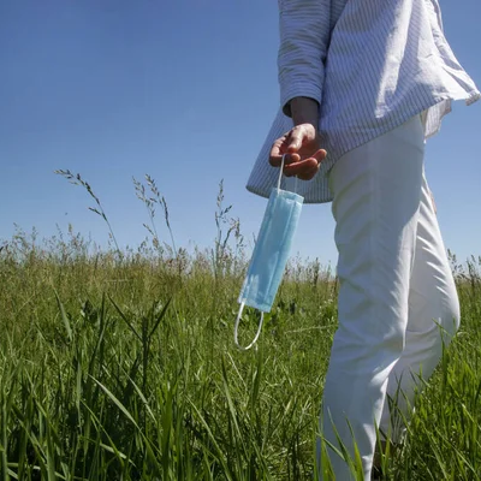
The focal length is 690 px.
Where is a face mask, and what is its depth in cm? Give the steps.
Position in the image: (269, 255)
Endpoints: (243, 349), (281, 159)
Span in pixels = √((281 − 243)² + (349 − 159)²) = 194 px
Physical span ≈ 26.4 cm
Depth = focal length × physical span ÷ span in pixels = 690 × 26.4 ÷ 194 = 93.9 cm
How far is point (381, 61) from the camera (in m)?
0.981
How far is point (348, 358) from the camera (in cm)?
91.8
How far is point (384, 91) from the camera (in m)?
0.969
